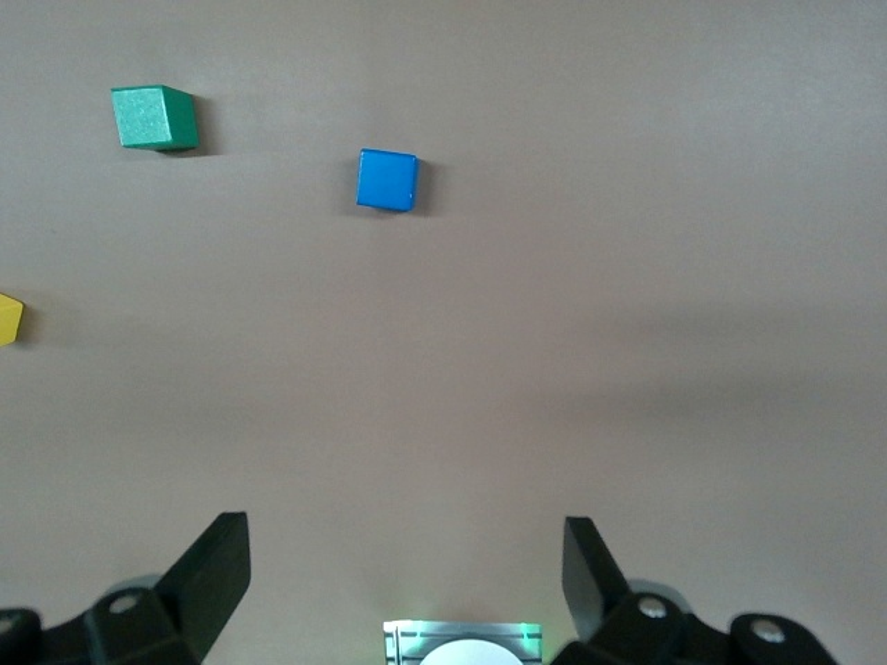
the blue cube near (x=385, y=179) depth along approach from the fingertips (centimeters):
34.4
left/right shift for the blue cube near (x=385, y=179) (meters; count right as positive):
-0.041
